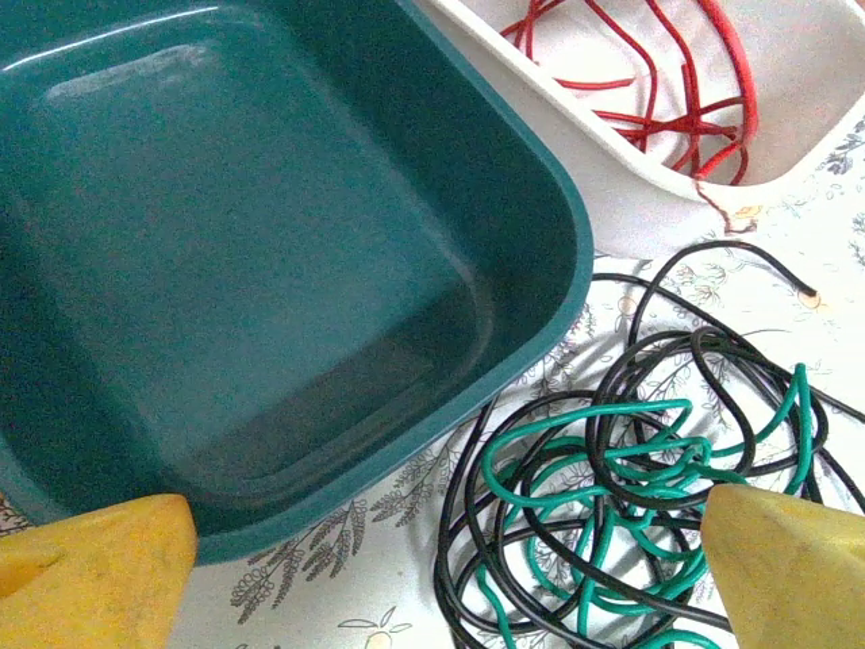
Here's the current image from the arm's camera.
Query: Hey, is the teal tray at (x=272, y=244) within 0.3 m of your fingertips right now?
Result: Yes.
